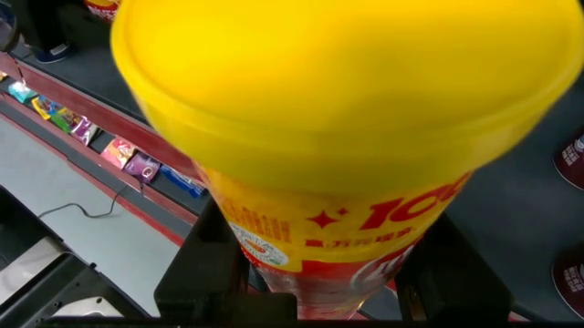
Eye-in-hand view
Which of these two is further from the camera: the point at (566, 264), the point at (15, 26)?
The point at (15, 26).
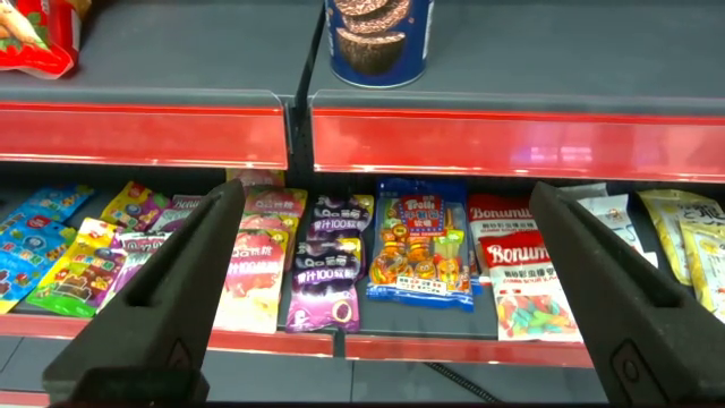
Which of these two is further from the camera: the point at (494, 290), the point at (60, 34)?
The point at (494, 290).
